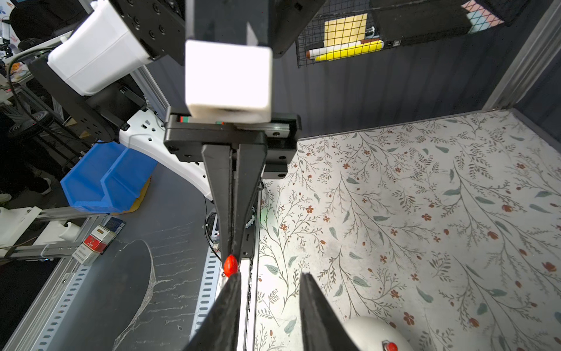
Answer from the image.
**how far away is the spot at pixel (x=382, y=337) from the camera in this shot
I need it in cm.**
roughly 25.3 centimeters

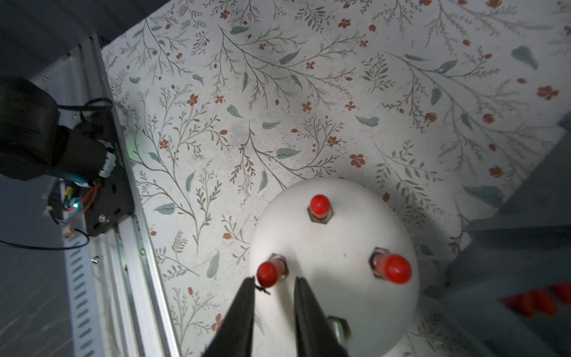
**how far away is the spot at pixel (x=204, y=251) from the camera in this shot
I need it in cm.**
roughly 24.3 centimeters

